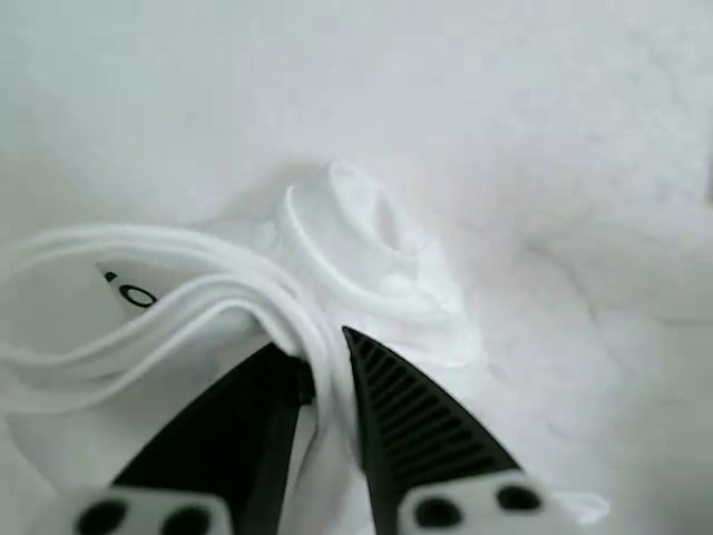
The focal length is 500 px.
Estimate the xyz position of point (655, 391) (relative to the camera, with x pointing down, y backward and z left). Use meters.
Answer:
(0.048, -0.196, -0.116)

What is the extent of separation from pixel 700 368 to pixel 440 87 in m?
0.145

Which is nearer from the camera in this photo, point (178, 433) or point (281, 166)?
point (178, 433)

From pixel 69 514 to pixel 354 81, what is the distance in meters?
0.158

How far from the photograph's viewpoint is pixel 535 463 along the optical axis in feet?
0.674

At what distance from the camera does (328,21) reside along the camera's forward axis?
0.182 m

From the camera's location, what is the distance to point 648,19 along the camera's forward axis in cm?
17.2

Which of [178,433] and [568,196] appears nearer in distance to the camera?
[178,433]

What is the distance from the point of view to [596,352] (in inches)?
7.66

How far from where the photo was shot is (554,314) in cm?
19.3

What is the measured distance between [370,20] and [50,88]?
0.413 ft

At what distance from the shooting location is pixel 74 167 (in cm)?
20.0

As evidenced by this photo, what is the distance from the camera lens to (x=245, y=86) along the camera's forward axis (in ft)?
0.617

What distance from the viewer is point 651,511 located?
8.09 inches

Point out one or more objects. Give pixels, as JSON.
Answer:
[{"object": "white shirt", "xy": [357, 245]}]

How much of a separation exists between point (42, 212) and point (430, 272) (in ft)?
0.516

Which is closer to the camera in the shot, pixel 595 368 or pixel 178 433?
pixel 178 433

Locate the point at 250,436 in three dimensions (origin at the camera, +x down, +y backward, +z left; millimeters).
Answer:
(30, -91, 19)
